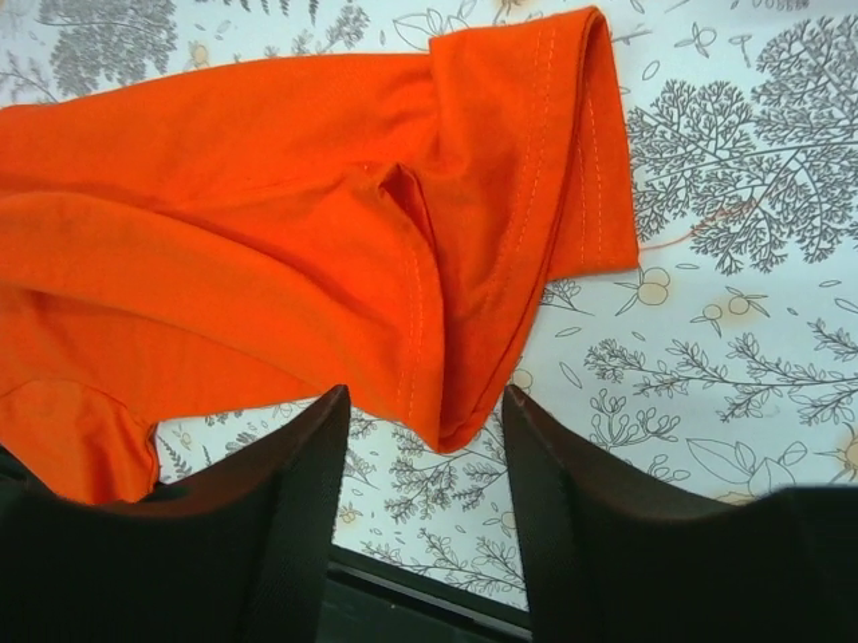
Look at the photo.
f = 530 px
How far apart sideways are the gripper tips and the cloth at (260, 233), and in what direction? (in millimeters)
From here, 87 millimeters to the left.
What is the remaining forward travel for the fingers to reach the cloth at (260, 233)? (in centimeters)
About 13.1 centimeters, forward only.
